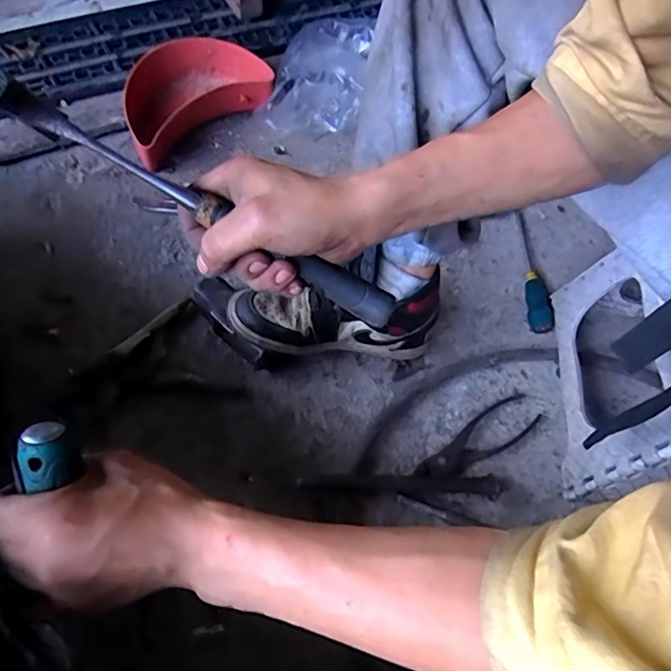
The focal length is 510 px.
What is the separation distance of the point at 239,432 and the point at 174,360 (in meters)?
0.132

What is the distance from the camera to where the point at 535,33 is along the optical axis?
40.4 cm

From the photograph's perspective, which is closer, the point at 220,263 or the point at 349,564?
the point at 349,564

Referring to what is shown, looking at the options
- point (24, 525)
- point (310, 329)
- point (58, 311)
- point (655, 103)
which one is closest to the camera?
point (24, 525)

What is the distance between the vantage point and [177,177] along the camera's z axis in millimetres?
818

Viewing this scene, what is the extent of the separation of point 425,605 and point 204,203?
25.8 centimetres

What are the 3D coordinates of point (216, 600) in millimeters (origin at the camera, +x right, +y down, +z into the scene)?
(-68, 150, 283)

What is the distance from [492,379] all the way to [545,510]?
0.176m

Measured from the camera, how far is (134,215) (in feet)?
2.577

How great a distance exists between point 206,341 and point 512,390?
42.4 centimetres

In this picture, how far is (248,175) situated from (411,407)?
430mm

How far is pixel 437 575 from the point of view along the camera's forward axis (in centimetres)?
24.7

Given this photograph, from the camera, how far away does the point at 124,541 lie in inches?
10.52

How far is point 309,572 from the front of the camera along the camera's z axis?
0.853 feet

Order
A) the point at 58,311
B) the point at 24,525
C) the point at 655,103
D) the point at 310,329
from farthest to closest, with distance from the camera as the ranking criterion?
the point at 58,311 → the point at 310,329 → the point at 655,103 → the point at 24,525

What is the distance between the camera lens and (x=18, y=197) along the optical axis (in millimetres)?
776

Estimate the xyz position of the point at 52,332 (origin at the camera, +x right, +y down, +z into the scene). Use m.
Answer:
(-0.378, -0.003, 0.670)

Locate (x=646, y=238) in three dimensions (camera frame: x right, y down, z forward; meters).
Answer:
(0.249, -0.077, 0.422)

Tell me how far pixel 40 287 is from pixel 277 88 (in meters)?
0.485

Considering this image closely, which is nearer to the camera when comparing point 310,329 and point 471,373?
point 310,329

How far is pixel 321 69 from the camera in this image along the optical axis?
0.898 meters

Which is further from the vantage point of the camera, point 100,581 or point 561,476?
point 561,476

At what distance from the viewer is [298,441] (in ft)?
2.081
